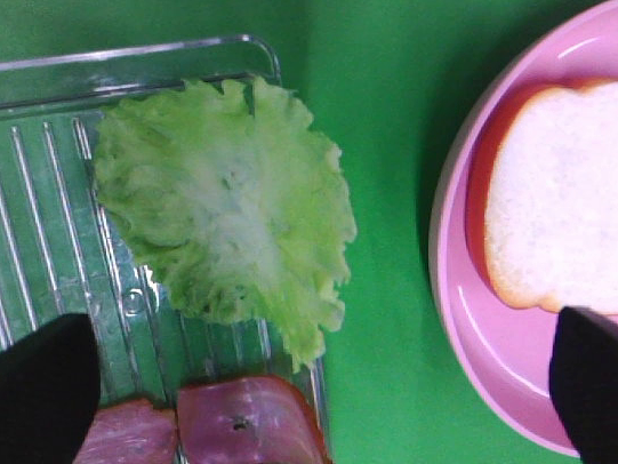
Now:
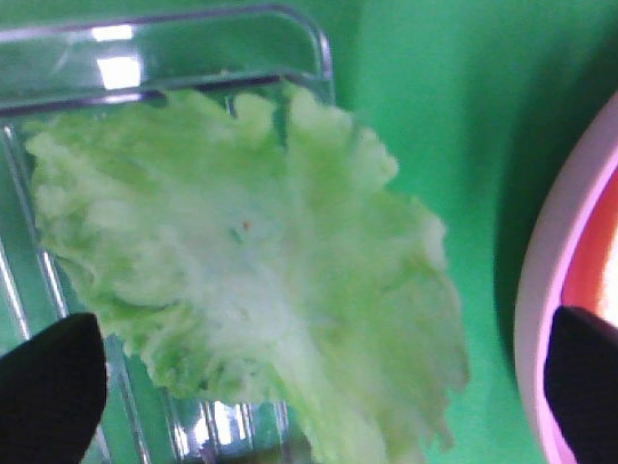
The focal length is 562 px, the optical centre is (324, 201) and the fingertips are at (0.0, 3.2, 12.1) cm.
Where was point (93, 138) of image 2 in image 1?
[141, 113]
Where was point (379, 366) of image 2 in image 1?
[312, 245]
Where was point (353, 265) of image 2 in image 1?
[295, 184]
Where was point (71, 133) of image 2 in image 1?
[128, 110]
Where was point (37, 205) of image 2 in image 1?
[95, 172]
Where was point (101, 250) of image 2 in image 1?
[136, 204]
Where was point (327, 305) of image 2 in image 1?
[283, 217]
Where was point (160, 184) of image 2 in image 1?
[178, 147]
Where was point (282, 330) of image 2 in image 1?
[259, 250]
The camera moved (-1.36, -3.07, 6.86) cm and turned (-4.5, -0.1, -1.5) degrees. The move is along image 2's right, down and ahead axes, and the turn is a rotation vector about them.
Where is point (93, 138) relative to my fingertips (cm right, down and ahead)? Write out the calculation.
In image 1: (141, 113)
Lens distortion: small
With the camera's turn undone = (141, 113) rotated by (4.5, 0.1, 1.5) degrees = (142, 62)
Parallax in y = 62 − 138 = -76 px
Pixels from centre = 62 − 201 = -139 px
Depth = (focal length × move down − pixels from centre × move ahead) ÷ parallax = (562 × (-3.07) − (-139) × 6.86) ÷ (-76) = (-1725.34 − (-953.54)) ÷ (-76) = -771.8 ÷ (-76) = 10.2 cm
Right of the camera = (x − centre x) × depth ÷ focal length = (93 − 324) × 10.2 ÷ 562 = -4.2 cm
Down from the camera = (y − centre y) × depth ÷ focal length = (138 − 201) × 10.2 ÷ 562 = -1.1 cm
Offset = (right, down, depth) − fingertips = (-4.2, -1.1, 10.2) − (0.0, 3.2, 12.1) = (-4.2, -4.3, -1.9) cm
Would the fingertips close on that exact spot? no
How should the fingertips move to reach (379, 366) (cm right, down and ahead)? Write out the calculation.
In image 1: (312, 245)
Lens distortion: small
With the camera's turn undone = (312, 245) rotated by (4.5, 0.1, 1.5) degrees = (312, 200)
Parallax in y = 200 − 366 = -166 px
Pixels from centre = 200 − 201 = -1 px
Depth = (focal length × move down − pixels from centre × move ahead) ÷ parallax = (562 × (-3.07) − (-1) × 6.86) ÷ (-166) = (-1725.34 − (-6.86)) ÷ (-166) = -1718.48 ÷ (-166) = 10.4 cm
Right of the camera = (x − centre x) × depth ÷ focal length = (379 − 324) × 10.4 ÷ 562 = 1.0 cm
Down from the camera = (y − centre y) × depth ÷ focal length = (366 − 201) × 10.4 ÷ 562 = 3.1 cm
Offset = (right, down, depth) − fingertips = (1.0, 3.1, 10.4) − (0.0, 3.2, 12.1) = (1.0, -0.1, -1.7) cm
Would the fingertips close on that exact spot? yes
